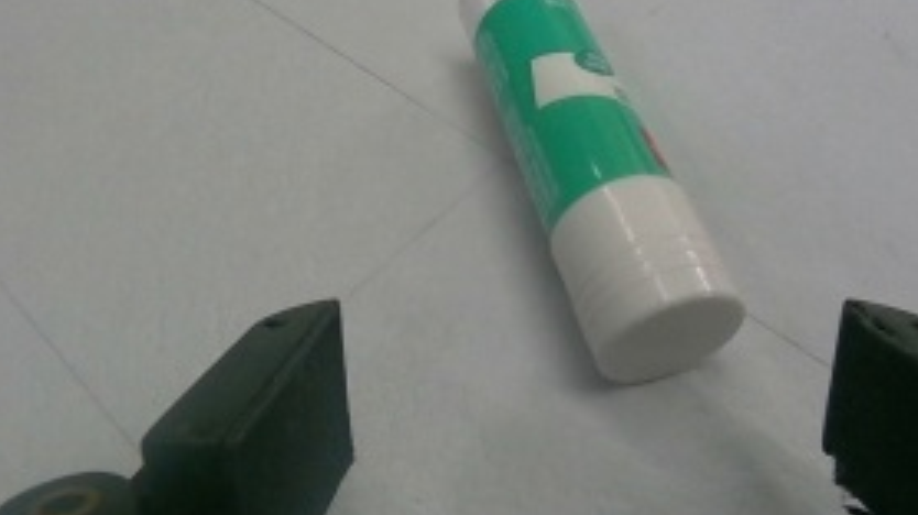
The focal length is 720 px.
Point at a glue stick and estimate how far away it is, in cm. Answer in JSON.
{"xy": [658, 308], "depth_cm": 10.8}
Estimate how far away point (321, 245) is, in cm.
14.8
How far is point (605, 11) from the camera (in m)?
0.182
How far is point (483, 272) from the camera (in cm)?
14.2
